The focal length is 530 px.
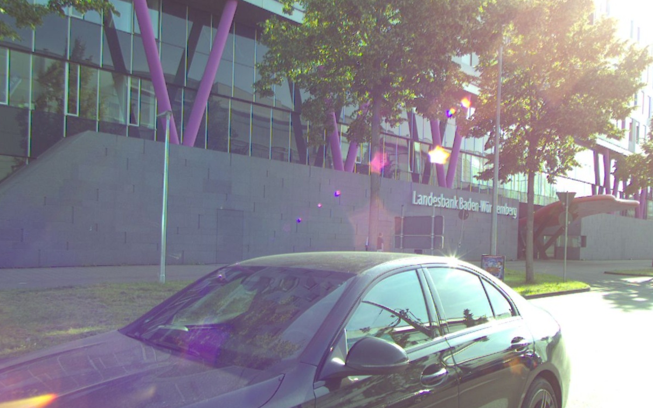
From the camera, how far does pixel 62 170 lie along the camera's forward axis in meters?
18.3

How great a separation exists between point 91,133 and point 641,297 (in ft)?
61.7

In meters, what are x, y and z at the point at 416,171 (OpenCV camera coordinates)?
(5.90, -2.03, 37.54)

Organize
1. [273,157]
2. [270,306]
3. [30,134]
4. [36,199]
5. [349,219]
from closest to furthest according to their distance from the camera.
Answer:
[270,306] < [36,199] < [30,134] < [273,157] < [349,219]

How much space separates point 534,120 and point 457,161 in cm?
1914

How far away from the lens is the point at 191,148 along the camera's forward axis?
2251cm

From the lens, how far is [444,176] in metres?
37.9

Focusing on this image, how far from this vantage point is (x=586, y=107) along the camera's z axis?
18.5 metres

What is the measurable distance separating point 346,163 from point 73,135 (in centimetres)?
1541

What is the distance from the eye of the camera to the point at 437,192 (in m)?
36.9

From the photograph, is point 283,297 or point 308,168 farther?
point 308,168

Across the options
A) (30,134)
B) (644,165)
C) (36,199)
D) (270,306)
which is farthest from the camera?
(644,165)

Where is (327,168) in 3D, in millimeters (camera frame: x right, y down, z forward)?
(-28, -1784, 28868)

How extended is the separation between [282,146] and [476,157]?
22782 millimetres

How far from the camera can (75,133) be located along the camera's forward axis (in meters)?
20.5

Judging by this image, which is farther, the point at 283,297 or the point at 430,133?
the point at 430,133

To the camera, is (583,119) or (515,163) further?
(515,163)

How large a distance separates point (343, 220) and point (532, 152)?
11121 millimetres

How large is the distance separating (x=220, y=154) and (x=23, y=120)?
812cm

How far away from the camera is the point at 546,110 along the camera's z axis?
19415 millimetres

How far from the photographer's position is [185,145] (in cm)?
2228

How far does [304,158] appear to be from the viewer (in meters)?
30.0

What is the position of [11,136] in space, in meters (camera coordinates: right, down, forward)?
(-11.98, -2.53, 19.19)
